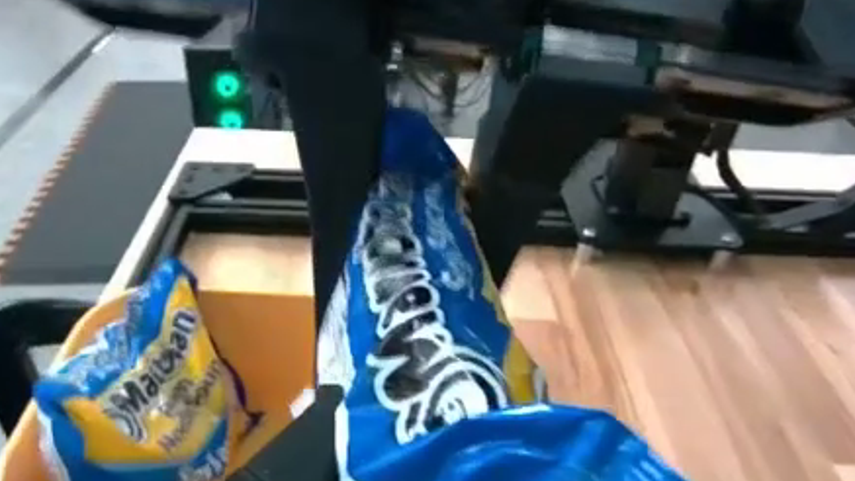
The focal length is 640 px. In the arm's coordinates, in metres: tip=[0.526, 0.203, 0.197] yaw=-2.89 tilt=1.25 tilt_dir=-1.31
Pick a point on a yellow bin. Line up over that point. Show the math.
Yellow bin: at (259, 323)
Spot straight below the gripper: (428, 419)
Error right in the picture ~ -0.074 m
Error up in the picture ~ 0.197 m
Picture right, in the arm's axes = (cos(yaw), sin(yaw)) = (cos(-2.89), sin(-2.89)) = (-0.969, -0.249)
Picture up, in the arm's axes = (-sin(yaw), cos(yaw)) = (0.249, -0.969)
Move = error right * picture right + error up * picture up = -0.074 * (-0.969, -0.249) + 0.197 * (0.249, -0.969) = (0.121, -0.172) m
Goal = tip + move = (0.526, 0.203) + (0.121, -0.172) = (0.647, 0.031) m
Distance to move = sqrt(0.121**2 + (-0.172)**2) = 0.210 m
Lined up before moving (within 0.02 m)? 0.210 >= 0.02, so no
